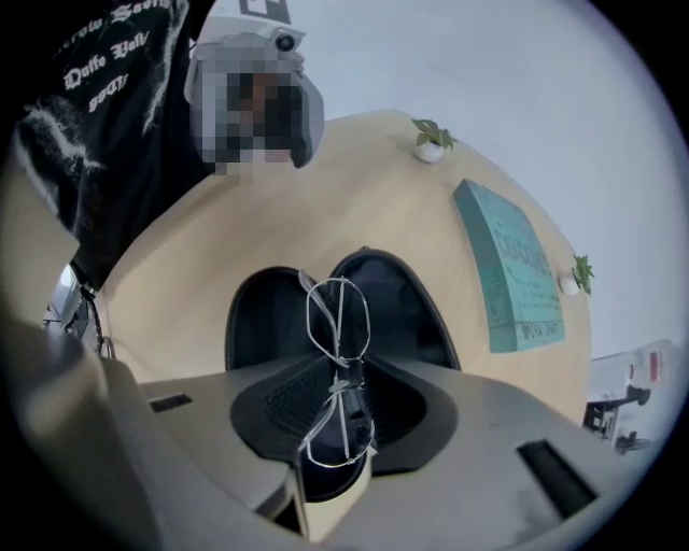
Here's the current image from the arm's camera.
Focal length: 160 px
**How far does the spot at pixel (429, 145) lie from the point of view of this shot?**
Depth: 23.5 cm.

**What distance separates the spot at pixel (493, 254) from the camera?**
I'd estimate 15.5 cm.

**How far away does the spot at pixel (413, 182) sit from the point where this was shot?**
Depth: 23.6 cm.

**Depth of the spot at pixel (322, 242) from the viewer?**
16.6 cm or so.

**How far does the spot at pixel (319, 205) lie from the point of view of this shot?**
The depth is 18.8 cm.

**How far off is the spot at pixel (488, 310) from whoever took this picture?**
15.1 cm from the camera.

**Depth of the spot at pixel (467, 286) from the viewer?**
Estimated at 16.6 cm.

